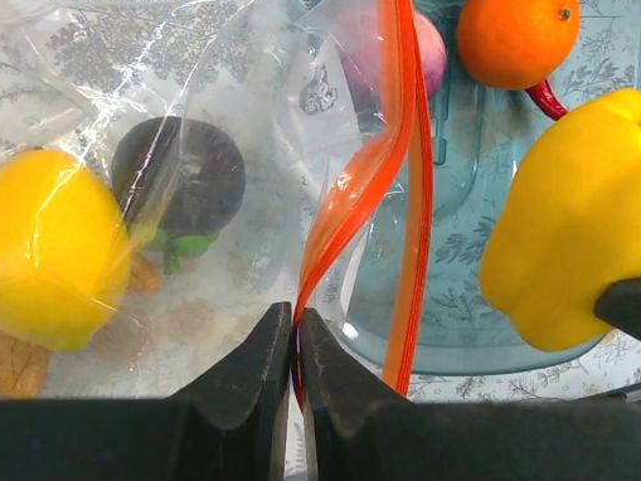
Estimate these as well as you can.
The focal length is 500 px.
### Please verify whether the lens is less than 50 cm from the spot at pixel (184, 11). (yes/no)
yes

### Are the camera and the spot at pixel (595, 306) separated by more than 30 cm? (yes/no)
no

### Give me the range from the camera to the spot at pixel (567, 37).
31.4 cm

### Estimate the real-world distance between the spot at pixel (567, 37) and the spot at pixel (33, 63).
31.4 cm

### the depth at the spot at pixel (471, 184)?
38.4 cm

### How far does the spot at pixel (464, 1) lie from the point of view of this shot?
37.5 cm

